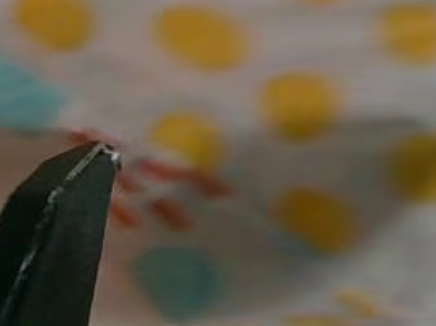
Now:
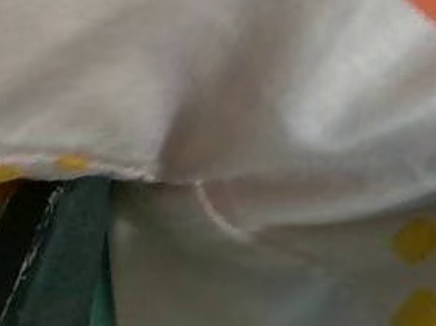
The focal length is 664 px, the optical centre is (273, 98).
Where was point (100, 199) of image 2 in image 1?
on the gripper
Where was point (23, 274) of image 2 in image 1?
on the gripper
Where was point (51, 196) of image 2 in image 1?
on the gripper
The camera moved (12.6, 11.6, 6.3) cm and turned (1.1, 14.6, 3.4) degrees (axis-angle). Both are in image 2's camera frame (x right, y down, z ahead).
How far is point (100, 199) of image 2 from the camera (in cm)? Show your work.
Same point in image 1: it moves with the camera, so can't triangulate
Depth by eye ≈ 9.4 cm
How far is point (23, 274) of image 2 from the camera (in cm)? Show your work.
Same point in image 1: it moves with the camera, so can't triangulate
Depth by eye ≈ 7.3 cm
